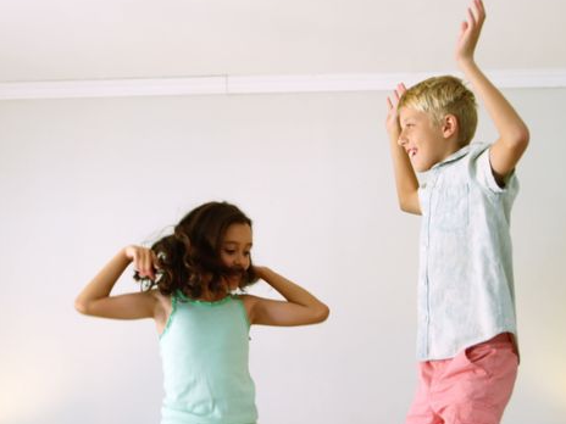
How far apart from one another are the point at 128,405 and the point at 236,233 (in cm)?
146

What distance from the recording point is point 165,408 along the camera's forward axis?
2212 millimetres

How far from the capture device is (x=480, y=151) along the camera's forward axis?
211cm

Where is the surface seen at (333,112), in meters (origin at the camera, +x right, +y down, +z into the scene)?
(0.19, -0.37, 3.87)

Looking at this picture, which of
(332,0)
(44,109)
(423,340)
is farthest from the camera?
(44,109)

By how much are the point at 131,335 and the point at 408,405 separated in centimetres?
98

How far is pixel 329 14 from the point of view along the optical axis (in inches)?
135

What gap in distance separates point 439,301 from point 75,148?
216 cm

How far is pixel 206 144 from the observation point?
3.86 metres

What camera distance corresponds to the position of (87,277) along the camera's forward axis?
372 cm

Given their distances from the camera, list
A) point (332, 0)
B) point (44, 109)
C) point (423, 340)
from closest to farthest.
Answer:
point (423, 340)
point (332, 0)
point (44, 109)

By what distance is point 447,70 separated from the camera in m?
3.82

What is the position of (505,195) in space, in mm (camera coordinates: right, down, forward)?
(438, -32, 2054)

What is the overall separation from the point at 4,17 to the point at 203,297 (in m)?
1.60

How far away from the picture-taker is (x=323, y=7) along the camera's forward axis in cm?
339

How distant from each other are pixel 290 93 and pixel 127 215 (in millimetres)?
751

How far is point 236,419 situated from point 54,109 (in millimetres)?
2084

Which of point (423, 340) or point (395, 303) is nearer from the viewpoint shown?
point (423, 340)

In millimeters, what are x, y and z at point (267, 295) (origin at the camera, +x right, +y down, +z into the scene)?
(-50, 278, 3488)

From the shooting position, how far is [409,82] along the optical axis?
387cm

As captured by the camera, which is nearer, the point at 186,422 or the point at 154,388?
the point at 186,422

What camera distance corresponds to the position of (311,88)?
3.89 m

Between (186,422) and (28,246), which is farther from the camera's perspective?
(28,246)
